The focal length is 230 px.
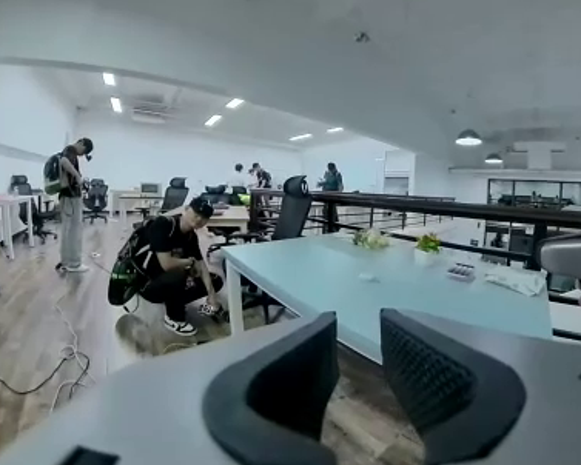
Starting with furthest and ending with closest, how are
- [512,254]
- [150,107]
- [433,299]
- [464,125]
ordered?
[150,107] → [464,125] → [512,254] → [433,299]

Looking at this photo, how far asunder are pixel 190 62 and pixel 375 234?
2.65 meters

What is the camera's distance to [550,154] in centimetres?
305.5

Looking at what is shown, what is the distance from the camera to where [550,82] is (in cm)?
173.8

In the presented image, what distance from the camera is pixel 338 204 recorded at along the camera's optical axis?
1.76m

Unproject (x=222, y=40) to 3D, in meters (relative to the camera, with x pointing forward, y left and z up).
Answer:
(2.227, 0.927, 2.163)

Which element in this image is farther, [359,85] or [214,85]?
[359,85]

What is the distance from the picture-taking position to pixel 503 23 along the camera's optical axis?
134.1cm

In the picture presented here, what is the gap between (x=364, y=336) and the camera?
452 mm

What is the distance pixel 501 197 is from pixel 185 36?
7562mm

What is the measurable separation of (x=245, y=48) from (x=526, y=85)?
14.937 ft

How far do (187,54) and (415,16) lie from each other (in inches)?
108.85

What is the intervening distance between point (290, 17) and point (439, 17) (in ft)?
6.54

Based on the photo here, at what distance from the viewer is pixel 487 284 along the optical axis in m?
0.61

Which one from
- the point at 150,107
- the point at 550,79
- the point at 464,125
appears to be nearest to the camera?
the point at 550,79

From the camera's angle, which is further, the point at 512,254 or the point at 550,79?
the point at 550,79

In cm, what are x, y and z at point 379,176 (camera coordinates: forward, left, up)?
(528.4, -216.3, 136.7)

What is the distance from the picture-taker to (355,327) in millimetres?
488

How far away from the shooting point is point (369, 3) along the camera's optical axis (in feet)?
6.08

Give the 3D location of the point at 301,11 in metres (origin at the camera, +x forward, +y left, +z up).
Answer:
(2.360, 0.043, 2.963)

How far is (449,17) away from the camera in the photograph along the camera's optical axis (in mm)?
1640

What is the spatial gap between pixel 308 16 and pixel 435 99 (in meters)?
2.94

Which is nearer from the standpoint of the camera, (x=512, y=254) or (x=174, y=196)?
(x=512, y=254)
